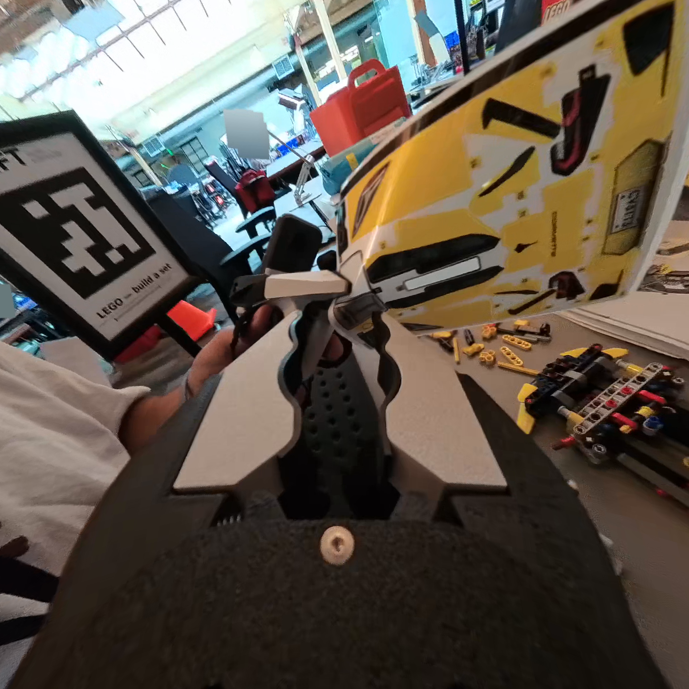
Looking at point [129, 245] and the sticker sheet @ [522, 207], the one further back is point [129, 245].
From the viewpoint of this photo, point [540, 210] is 4.1 inches away.
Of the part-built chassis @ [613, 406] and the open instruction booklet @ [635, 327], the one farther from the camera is the open instruction booklet.
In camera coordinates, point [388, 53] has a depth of 183.1 inches.
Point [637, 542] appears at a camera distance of 7.3 inches.
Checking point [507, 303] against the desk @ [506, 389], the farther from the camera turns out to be the desk @ [506, 389].
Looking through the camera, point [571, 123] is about 3.5 inches away.
